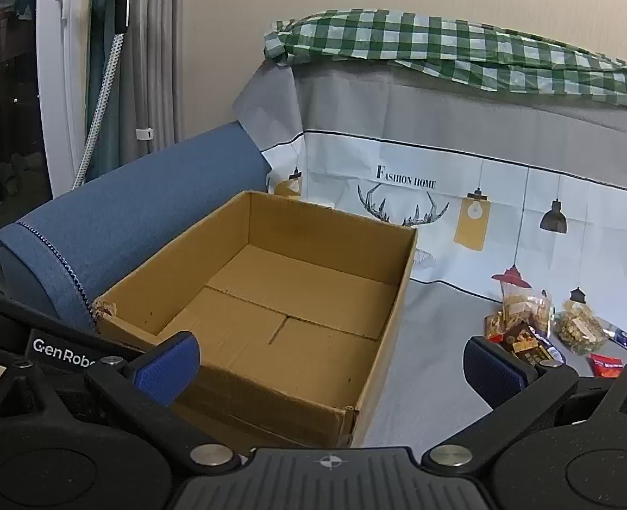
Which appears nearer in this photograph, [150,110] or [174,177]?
[174,177]

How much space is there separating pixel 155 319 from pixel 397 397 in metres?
0.31

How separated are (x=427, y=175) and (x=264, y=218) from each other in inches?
13.95

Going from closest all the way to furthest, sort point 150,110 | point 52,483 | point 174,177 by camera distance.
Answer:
point 52,483 → point 174,177 → point 150,110

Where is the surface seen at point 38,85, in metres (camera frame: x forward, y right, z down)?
(0.922, -0.818, -0.486)

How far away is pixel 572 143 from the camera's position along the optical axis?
2.204ft

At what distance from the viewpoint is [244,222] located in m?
0.65

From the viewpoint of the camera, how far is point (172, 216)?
1.823 feet

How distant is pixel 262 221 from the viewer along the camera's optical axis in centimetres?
65.3

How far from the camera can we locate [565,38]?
0.71m

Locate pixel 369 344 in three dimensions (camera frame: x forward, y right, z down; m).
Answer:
(0.499, 0.070, 0.112)

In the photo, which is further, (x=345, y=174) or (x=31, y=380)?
(x=345, y=174)

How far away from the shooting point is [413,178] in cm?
80.0

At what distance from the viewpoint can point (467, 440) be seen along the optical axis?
0.06 meters

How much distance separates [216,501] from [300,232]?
0.59m

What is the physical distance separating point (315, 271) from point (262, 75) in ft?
1.57

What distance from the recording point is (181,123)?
1.20 m
